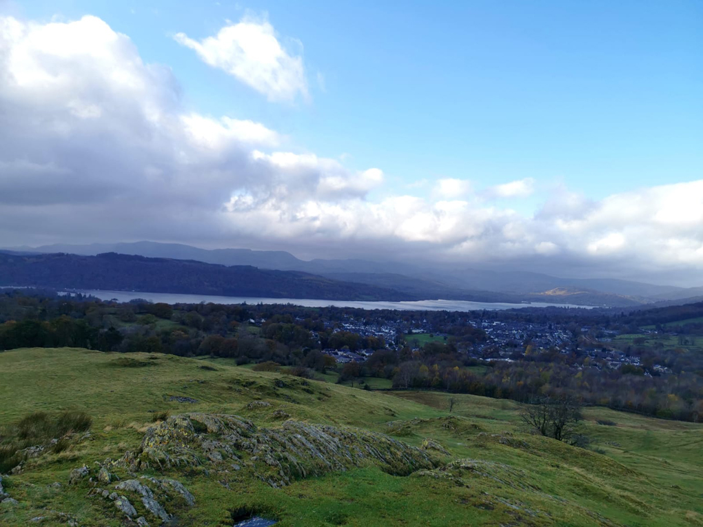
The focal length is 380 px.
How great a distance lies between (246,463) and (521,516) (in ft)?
42.0

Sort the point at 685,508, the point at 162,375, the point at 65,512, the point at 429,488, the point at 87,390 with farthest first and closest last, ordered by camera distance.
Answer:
the point at 162,375 → the point at 87,390 → the point at 685,508 → the point at 429,488 → the point at 65,512

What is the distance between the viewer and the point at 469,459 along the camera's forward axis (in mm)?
27203

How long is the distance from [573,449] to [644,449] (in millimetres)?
30649

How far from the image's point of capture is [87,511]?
12.5 meters

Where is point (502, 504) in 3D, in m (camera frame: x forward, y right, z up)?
(18.12, 7.25, -11.55)

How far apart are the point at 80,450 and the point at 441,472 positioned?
737 inches

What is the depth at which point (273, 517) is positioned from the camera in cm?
1388

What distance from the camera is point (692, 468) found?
46469 millimetres

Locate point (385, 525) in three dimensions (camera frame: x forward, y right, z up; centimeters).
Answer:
(1456, 131, -1008)

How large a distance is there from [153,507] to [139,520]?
2.32ft

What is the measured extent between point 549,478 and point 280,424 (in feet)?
65.7

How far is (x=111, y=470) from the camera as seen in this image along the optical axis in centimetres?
1540

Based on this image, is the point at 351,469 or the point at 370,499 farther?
the point at 351,469

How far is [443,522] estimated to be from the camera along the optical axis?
606 inches

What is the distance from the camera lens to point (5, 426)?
23.4m

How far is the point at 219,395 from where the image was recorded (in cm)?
4547

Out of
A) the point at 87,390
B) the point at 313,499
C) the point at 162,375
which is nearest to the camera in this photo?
the point at 313,499

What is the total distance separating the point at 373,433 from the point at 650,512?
19.2 meters

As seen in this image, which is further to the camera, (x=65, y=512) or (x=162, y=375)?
(x=162, y=375)

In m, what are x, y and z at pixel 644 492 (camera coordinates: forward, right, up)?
(31.28, 24.18, -18.91)

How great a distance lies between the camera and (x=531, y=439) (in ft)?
131

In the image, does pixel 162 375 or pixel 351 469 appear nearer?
pixel 351 469
